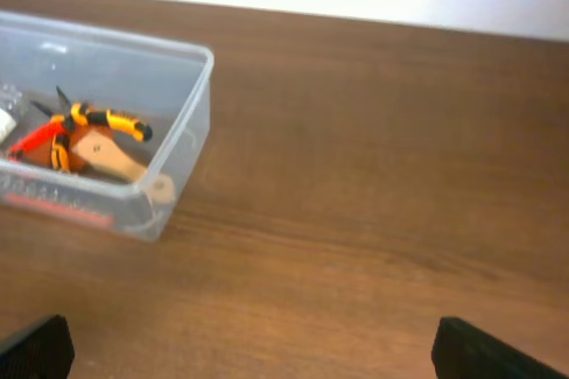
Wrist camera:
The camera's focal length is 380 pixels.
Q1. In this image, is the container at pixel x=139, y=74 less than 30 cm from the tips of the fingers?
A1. No.

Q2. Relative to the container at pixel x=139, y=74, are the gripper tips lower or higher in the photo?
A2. Lower.

